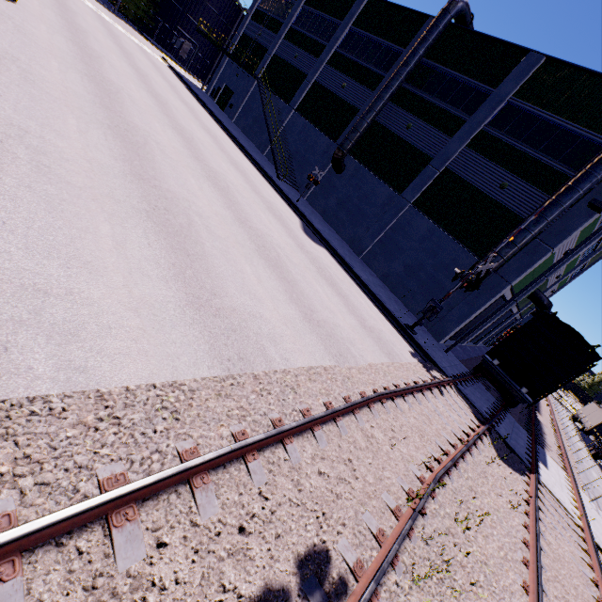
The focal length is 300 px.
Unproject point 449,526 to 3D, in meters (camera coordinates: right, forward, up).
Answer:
(2.94, 5.98, -4.47)

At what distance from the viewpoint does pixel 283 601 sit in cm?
307

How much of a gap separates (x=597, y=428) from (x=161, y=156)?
1843 inches

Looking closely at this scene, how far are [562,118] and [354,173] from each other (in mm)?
12299

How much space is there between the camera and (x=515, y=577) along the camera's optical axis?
5996mm

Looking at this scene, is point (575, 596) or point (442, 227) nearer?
point (575, 596)

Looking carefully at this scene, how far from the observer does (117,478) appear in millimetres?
2789

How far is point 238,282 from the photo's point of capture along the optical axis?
307 inches

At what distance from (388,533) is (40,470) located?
4714 millimetres

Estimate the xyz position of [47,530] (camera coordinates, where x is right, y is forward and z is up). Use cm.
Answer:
(-192, 228, -174)

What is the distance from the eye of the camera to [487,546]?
245 inches

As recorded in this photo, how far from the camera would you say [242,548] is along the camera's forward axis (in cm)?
318

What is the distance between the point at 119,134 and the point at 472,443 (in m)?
15.2

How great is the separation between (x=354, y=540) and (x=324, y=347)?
458 cm

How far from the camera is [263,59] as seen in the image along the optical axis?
3177 centimetres

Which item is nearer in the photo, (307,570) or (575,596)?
(307,570)

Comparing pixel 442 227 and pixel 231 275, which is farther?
pixel 442 227

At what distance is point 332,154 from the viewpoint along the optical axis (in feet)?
81.0

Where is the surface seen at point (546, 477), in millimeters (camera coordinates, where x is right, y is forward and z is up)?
(9909, 12172, -7132)

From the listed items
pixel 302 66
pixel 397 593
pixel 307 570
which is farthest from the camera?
pixel 302 66

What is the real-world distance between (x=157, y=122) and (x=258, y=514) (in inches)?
641

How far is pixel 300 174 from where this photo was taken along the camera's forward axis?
88.1ft

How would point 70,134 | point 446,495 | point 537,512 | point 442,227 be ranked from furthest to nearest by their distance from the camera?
point 442,227
point 537,512
point 70,134
point 446,495
